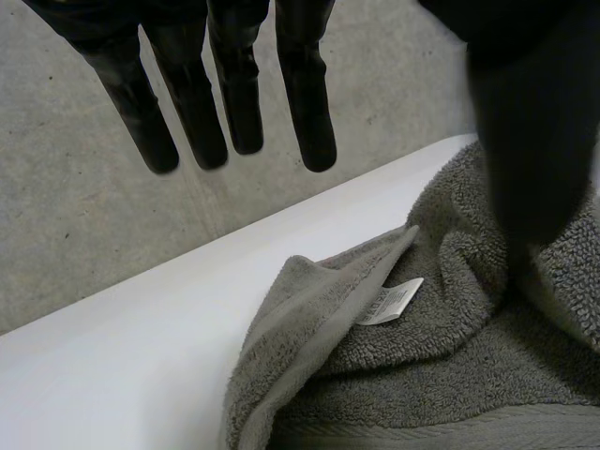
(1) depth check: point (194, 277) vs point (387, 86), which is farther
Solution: point (387, 86)
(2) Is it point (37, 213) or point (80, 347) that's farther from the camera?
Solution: point (37, 213)
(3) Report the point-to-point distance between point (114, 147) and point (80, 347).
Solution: approx. 308 mm
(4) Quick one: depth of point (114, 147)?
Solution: approx. 572 mm
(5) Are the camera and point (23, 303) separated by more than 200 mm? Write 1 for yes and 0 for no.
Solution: 1
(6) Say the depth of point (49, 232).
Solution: approx. 541 mm
